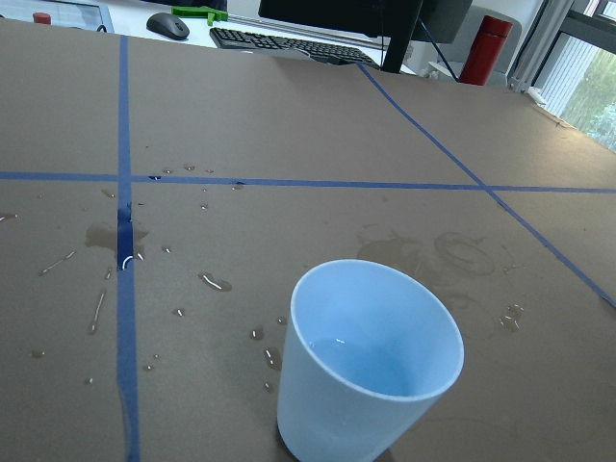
Depth-wise, the surface at (259,87) exceeds the surface at (390,409) by 45.7 cm.
From the viewpoint of this photo, the surface at (358,388) is 16.1 cm away.
The distance between the lens and the surface at (370,350) is 24.3 cm.
The z-distance from the camera to the surface at (24,359) is 22.8 cm.
The surface at (343,418) is at a depth of 17.6 cm.
